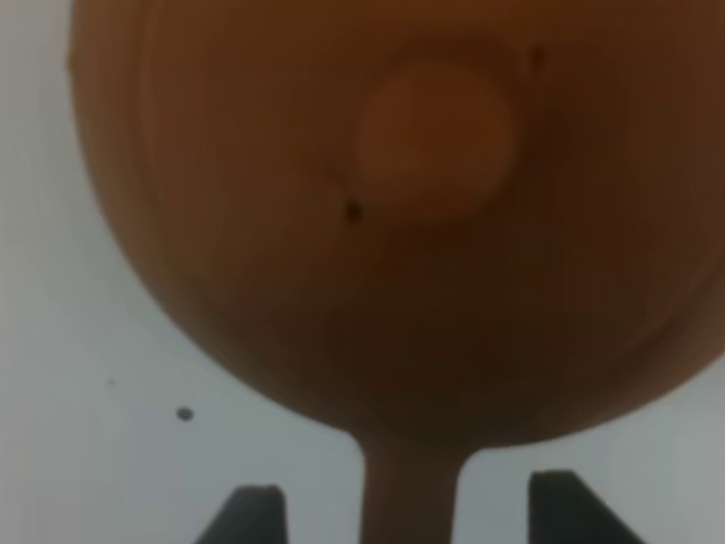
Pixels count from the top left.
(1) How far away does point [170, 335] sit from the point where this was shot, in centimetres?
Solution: Depth: 17.3cm.
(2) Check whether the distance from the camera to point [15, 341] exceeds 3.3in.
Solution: Yes
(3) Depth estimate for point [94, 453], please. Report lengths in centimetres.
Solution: I'd estimate 18.4cm.
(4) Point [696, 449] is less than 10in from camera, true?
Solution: Yes
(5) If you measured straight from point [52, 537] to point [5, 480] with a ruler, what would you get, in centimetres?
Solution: Roughly 1.5cm.
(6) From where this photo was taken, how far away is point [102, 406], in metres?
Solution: That's 0.181m.
